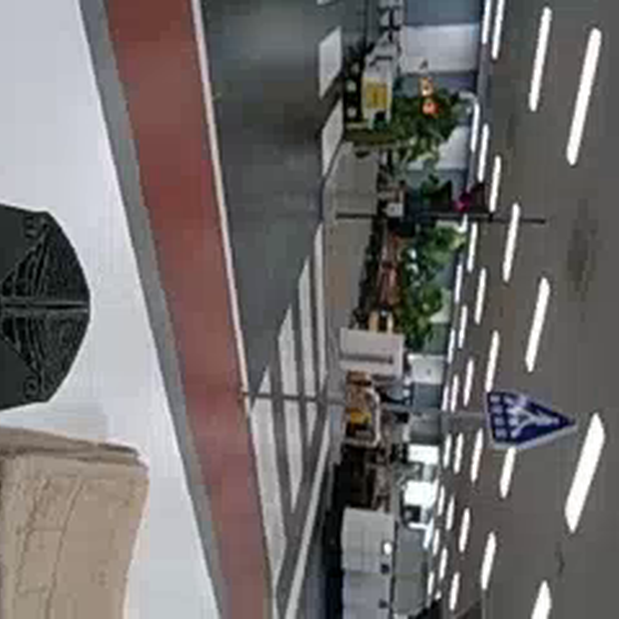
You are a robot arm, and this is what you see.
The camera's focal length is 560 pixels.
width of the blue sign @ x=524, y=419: 0.46 m
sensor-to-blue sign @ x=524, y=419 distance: 3.23 m
